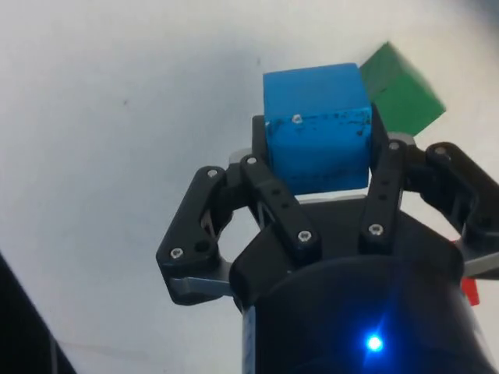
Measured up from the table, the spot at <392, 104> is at two inches.
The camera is fourteen inches above the table.
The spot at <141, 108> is zero inches above the table.
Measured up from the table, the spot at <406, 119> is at two inches.
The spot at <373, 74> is one inch above the table.
